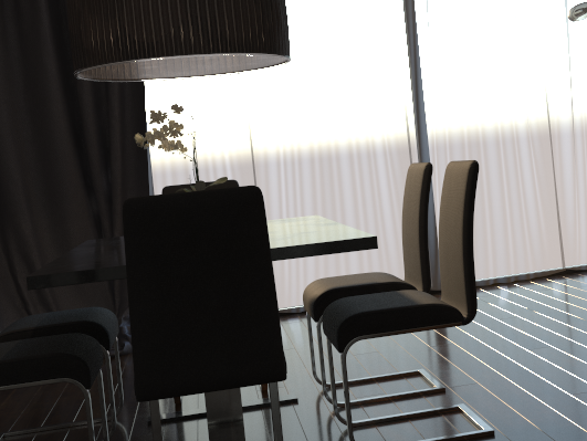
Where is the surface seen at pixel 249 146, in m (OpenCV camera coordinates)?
(-0.29, -0.49, 6.55)

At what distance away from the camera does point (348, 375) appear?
15.2 ft

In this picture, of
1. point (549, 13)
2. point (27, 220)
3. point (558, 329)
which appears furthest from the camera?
point (549, 13)

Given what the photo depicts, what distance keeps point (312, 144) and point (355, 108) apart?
16.3 inches

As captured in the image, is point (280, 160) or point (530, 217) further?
point (530, 217)

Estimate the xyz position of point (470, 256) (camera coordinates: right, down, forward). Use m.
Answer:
(0.62, 0.13, 3.36)

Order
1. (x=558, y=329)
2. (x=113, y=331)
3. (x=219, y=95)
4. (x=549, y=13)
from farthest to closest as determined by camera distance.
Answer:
(x=549, y=13)
(x=219, y=95)
(x=558, y=329)
(x=113, y=331)

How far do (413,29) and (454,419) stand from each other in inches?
149

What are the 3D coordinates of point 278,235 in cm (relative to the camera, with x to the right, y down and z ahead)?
(-5, 5, 355)

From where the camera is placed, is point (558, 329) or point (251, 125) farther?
point (251, 125)

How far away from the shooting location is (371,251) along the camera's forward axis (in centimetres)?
675

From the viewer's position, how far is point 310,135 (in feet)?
21.6

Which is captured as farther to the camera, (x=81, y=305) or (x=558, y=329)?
(x=81, y=305)

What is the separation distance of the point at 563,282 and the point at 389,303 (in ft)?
11.8

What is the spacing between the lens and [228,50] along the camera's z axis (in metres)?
3.42

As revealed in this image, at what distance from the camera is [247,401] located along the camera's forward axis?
4.31m

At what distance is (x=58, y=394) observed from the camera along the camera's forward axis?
5052 mm

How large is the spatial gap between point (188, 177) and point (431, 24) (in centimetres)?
201

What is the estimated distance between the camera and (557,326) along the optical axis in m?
5.15

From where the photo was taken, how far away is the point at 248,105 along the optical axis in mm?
6531

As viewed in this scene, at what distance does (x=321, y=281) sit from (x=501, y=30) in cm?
329

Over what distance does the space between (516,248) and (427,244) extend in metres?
3.09

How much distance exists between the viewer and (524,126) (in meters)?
6.88
